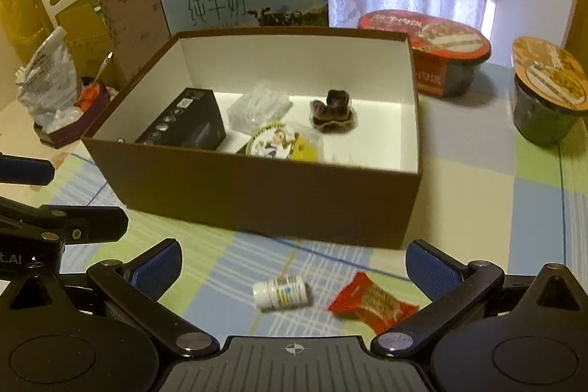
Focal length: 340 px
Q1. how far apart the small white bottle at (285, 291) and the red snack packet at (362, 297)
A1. 6.6 cm

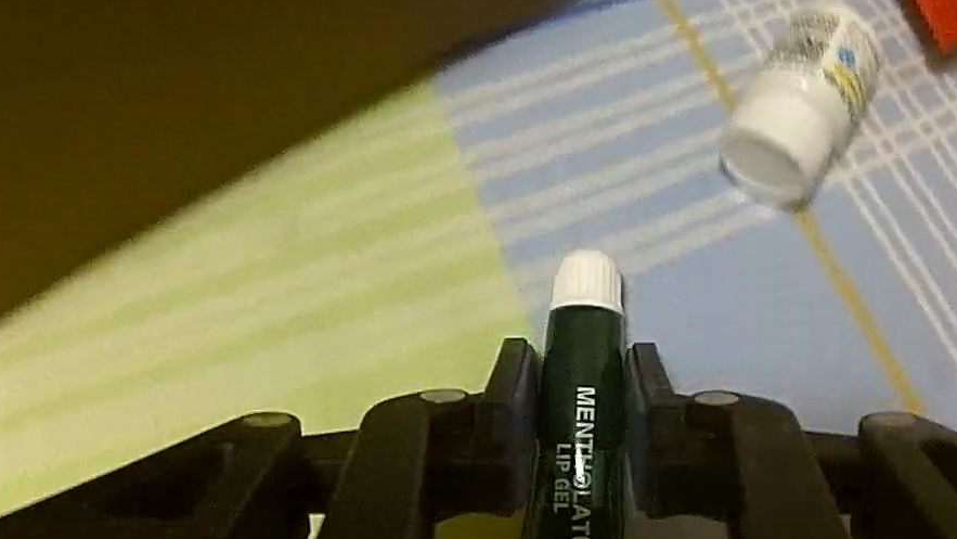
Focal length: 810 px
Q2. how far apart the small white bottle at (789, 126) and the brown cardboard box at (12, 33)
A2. 15.7 cm

